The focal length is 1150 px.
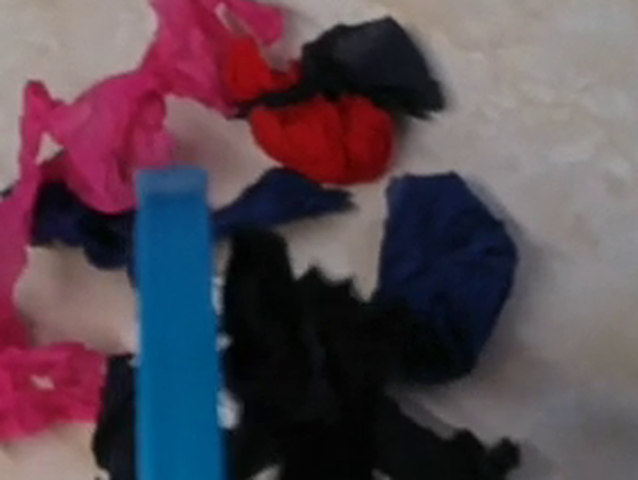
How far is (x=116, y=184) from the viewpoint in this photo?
12.56 inches

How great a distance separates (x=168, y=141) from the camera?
0.326 m

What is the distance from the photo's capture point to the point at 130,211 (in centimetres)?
32.5

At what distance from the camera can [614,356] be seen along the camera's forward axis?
1.001 feet

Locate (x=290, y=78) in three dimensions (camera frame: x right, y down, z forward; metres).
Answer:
(-0.008, -0.048, 0.343)

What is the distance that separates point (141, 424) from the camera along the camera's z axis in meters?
0.106

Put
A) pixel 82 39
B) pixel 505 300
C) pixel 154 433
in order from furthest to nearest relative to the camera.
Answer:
pixel 82 39, pixel 505 300, pixel 154 433

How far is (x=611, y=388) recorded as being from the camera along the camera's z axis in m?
0.301

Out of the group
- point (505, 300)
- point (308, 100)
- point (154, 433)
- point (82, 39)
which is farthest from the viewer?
point (82, 39)

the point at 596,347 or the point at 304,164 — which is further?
the point at 304,164

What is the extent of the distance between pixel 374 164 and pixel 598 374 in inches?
3.45

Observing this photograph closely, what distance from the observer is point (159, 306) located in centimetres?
11.4

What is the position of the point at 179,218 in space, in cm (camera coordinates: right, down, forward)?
(-1.5, -0.2, 12.5)

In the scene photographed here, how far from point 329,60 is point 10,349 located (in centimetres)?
12.7

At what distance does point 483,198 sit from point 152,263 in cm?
22.7

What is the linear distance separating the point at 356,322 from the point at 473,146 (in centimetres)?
7.5

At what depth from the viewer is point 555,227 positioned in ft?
1.076

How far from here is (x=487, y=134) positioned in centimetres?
34.7

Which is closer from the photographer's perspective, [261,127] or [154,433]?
[154,433]

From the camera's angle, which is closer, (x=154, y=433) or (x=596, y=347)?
(x=154, y=433)

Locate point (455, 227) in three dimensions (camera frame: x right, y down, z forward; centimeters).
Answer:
(3.7, -0.3, 31.7)

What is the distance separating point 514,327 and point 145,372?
21.6 centimetres

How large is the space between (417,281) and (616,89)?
0.320ft
